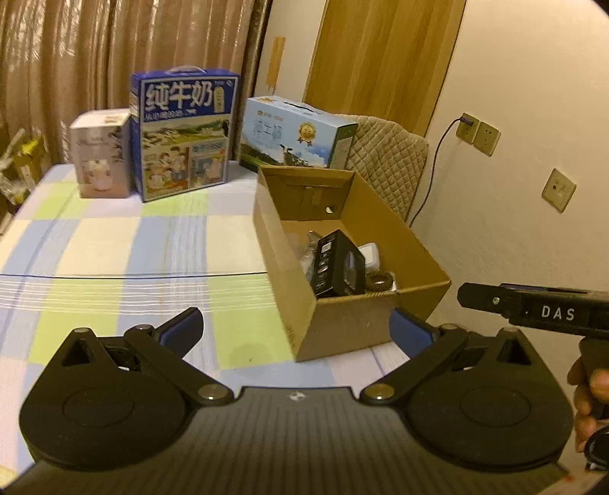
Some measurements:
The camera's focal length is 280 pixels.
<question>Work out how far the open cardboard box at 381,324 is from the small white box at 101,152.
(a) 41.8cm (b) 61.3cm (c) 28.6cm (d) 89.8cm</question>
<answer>b</answer>
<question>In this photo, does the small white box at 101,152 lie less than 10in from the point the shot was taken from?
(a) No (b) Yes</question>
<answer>a</answer>
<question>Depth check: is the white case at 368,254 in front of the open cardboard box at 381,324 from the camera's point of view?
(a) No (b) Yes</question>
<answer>a</answer>
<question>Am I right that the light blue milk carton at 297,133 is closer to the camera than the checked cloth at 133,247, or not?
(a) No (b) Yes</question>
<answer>a</answer>
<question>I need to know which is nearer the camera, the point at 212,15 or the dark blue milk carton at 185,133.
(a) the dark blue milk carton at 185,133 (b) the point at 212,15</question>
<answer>a</answer>
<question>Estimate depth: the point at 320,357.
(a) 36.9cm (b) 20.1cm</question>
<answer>a</answer>
